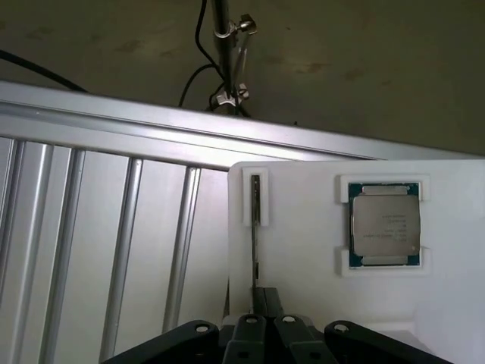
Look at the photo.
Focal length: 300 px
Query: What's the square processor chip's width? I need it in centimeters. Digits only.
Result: 4.4
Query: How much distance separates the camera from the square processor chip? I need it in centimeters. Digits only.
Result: 18.4
